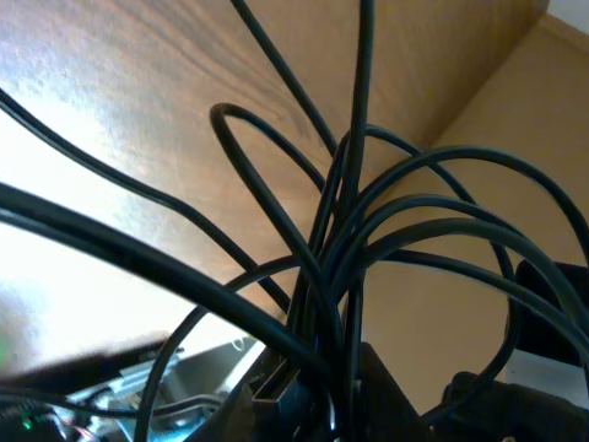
distance from the spot at pixel 367,365 to the spot at pixel 86,138 (mm)	227
distance from camera to the spot at pixel 158,291 (mm)	420
the spot at pixel 17,107 depth (mm)	207
farther item, the spot at pixel 367,365 vs the spot at pixel 127,335	spot at pixel 127,335
camera proximity the spot at pixel 86,138 vs the spot at pixel 113,419	spot at pixel 86,138
